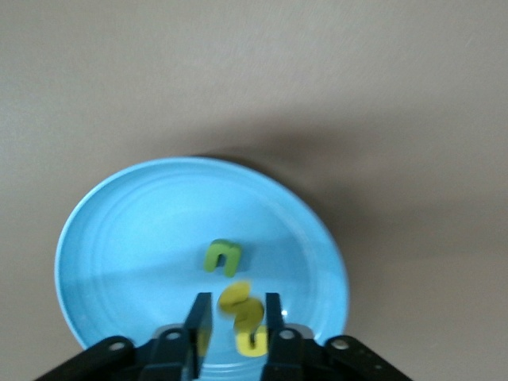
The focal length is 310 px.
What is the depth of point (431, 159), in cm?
19.0
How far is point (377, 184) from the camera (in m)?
0.197
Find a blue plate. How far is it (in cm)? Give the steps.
Position in the image: (135, 241)
Endpoints: (63, 229), (347, 306)
Apparent size = √((347 − 63)² + (306 − 229)²) = 294 px
True size ≈ 18.8 cm
Distance = focal length × true size ÷ apparent size = 310 × 18.8 ÷ 294 = 19.8 cm
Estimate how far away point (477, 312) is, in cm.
22.0
